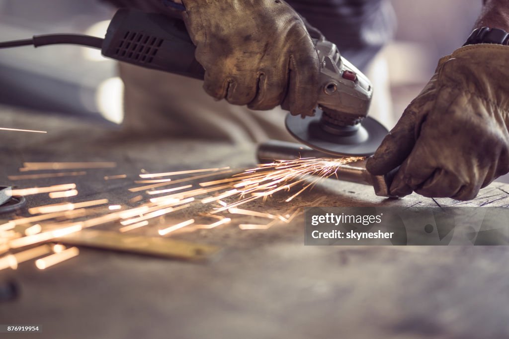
Give me a length estimate for the grinder cutting disc. Use centimeters. Answer in a sentence.
=> It measures roughly 10.8 cm.
